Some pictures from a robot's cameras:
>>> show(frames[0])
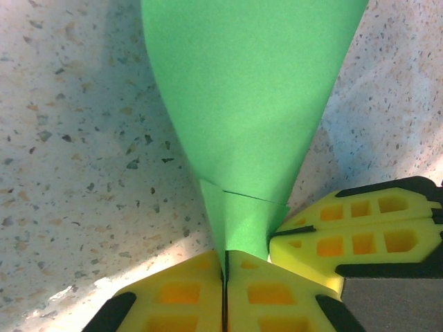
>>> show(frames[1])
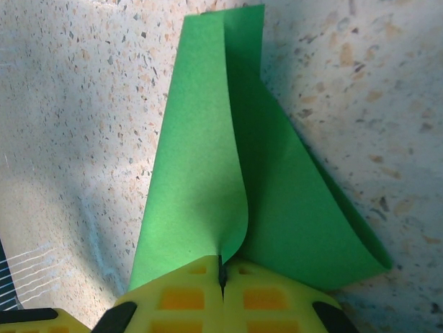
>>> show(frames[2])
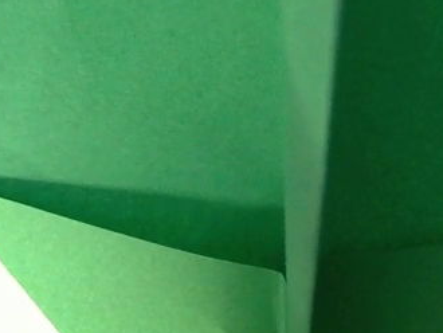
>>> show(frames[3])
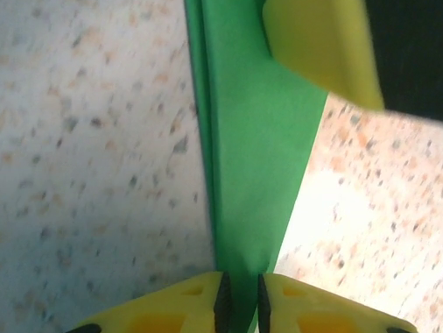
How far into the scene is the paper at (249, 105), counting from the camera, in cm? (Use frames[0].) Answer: 9.5
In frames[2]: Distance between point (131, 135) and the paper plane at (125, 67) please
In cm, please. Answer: 1.0
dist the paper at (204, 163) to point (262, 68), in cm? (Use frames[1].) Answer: 3.1
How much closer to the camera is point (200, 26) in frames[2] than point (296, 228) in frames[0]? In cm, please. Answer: 3.7
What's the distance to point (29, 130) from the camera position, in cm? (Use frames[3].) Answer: 8.0
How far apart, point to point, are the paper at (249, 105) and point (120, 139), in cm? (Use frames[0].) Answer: 4.5
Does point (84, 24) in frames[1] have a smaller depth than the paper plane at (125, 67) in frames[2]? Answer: no
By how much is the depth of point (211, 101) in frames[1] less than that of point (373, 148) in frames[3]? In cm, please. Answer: 2.8
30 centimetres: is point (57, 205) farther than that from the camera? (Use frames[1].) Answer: no
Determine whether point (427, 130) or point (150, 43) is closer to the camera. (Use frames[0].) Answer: point (150, 43)
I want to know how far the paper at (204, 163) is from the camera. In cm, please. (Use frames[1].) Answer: 8.3
